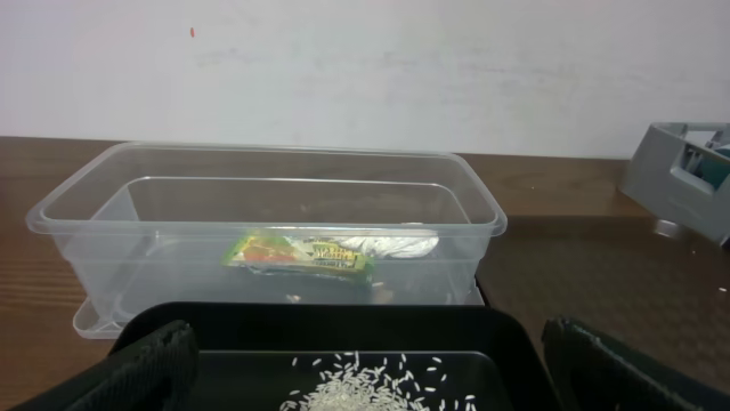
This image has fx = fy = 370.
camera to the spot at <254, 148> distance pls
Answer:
Roughly 34.7 centimeters.
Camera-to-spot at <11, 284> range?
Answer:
Roughly 31.5 centimeters.
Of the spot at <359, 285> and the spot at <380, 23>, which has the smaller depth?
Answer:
The spot at <359, 285>.
